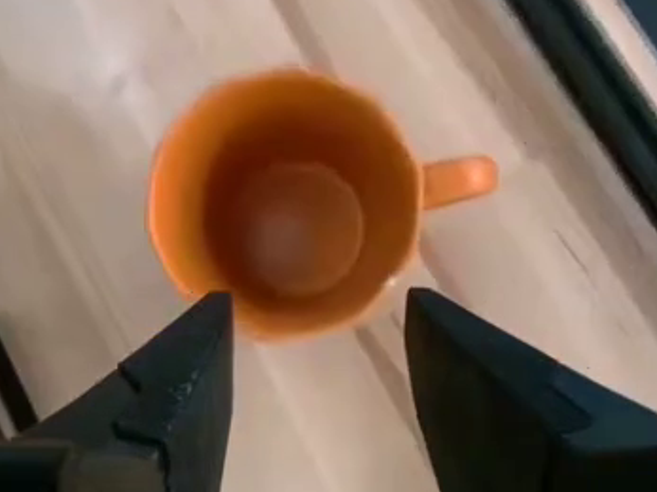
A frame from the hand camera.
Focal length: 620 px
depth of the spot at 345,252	0.283 m
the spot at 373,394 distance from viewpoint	0.285 m
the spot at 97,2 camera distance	0.296 m
